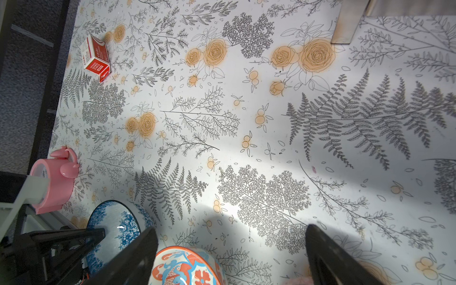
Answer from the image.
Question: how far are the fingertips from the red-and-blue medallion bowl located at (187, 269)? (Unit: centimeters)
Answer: 19.1

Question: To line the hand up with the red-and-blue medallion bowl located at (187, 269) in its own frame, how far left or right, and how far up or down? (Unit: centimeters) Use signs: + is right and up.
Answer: [-6.3, -16.7]

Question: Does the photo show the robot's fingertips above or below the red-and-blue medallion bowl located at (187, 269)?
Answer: above

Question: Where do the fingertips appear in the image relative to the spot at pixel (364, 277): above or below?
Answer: above

